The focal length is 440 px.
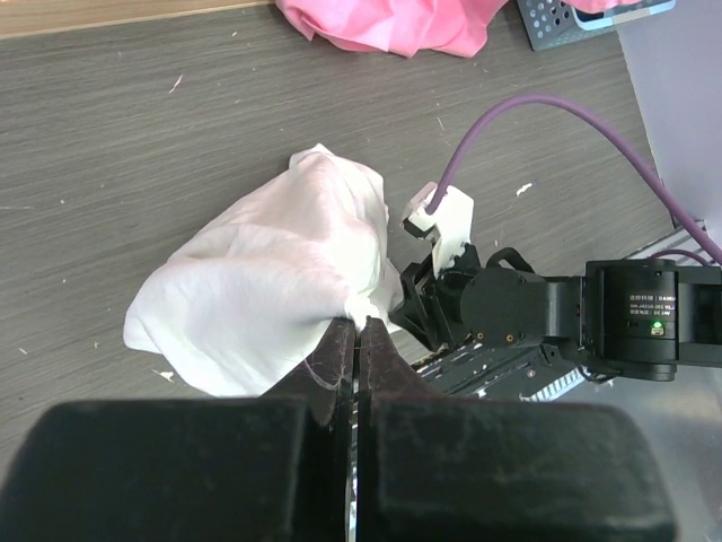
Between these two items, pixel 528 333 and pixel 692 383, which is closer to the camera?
pixel 528 333

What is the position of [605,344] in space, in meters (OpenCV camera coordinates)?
(0.175, 0.052, 0.314)

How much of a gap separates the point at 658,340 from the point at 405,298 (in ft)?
0.679

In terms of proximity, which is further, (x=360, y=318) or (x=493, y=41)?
(x=493, y=41)

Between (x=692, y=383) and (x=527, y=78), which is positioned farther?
(x=692, y=383)

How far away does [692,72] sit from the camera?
66.7 centimetres

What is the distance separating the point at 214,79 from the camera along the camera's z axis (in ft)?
1.512

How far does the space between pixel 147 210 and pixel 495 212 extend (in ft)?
1.376

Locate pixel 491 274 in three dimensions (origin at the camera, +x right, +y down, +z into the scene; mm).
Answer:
(90, 2, 306)

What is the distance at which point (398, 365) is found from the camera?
0.099 m

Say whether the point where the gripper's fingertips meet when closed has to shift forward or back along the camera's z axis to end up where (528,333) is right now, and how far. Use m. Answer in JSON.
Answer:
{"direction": "forward", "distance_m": 0.142}

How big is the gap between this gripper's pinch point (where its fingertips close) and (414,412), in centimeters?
11.5

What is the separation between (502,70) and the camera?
60.4 cm

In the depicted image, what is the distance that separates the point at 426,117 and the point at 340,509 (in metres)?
0.543

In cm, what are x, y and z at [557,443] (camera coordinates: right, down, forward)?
(1.5, 1.3, 3.3)

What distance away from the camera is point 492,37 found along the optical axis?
600 millimetres

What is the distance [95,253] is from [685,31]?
2.787 ft

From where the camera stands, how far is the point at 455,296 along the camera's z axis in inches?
15.28

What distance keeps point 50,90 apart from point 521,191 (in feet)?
1.804

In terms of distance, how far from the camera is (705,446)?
71.9cm

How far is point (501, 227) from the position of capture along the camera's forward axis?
589mm

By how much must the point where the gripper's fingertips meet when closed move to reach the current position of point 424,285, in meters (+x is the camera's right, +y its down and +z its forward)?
(0.060, -0.006, 0.249)

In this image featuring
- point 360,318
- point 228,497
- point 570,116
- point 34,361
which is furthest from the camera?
point 570,116

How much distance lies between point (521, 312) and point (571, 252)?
397 mm

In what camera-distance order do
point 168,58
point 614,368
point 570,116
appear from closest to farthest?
1. point 614,368
2. point 168,58
3. point 570,116

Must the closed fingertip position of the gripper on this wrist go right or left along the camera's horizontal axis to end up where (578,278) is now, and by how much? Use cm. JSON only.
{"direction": "right", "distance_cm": 15.8}

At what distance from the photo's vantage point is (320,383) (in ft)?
0.287
